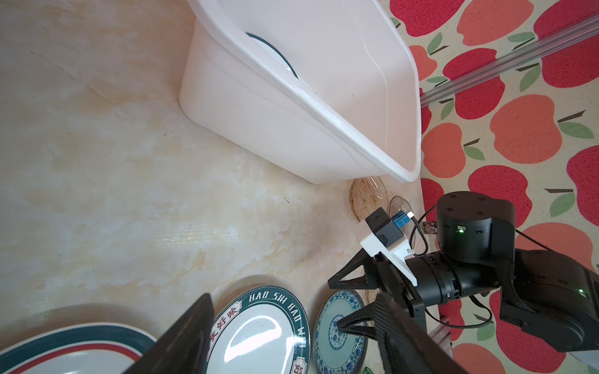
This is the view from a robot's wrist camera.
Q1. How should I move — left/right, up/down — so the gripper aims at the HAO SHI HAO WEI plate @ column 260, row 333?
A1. Left by 4.7cm; down by 22.7cm

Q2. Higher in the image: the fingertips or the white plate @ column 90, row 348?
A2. The fingertips

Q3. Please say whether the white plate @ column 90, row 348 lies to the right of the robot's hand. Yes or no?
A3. No

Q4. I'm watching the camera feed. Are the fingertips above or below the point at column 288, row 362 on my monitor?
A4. Above

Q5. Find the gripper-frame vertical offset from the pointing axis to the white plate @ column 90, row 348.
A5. Down by 12.8cm

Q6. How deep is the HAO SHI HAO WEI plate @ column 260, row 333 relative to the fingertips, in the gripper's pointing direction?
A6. 11.8cm

